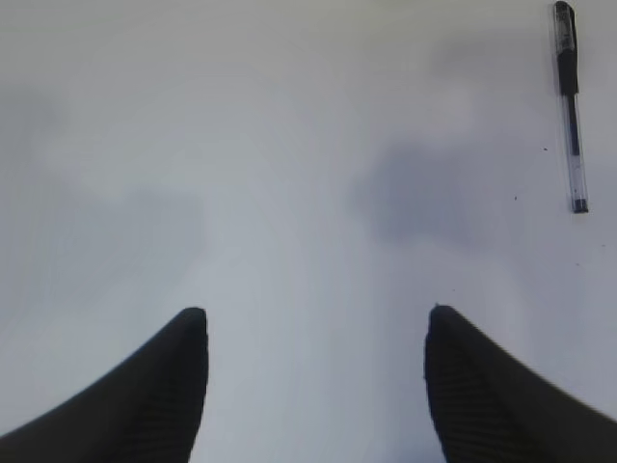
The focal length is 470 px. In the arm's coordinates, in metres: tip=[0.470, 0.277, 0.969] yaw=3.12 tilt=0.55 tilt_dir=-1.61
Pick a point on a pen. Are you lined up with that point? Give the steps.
Pen: at (576, 185)
Going straight down, the gripper lands at: (308, 318)
Error right in the picture ≈ 0.181 m
Error up in the picture ≈ 0.092 m
Picture right, in the arm's axes = (cos(yaw), sin(yaw)) = (cos(3.12), sin(3.12)) = (-1.000, 0.022)
Picture up, in the arm's axes = (-sin(yaw), cos(yaw)) = (-0.022, -1.000)
Move = error right × picture right + error up × picture up = 0.181 × (-1.000, 0.022) + 0.092 × (-0.022, -1.000) = (-0.183, -0.088) m
Goal = tip + move = (0.470, 0.277) + (-0.183, -0.088) = (0.287, 0.189) m
Length of the move = √((-0.183)² + (-0.088)²) = 0.203 m
Lined up (within 0.02 m)? 0.203 ≥ 0.02, so no
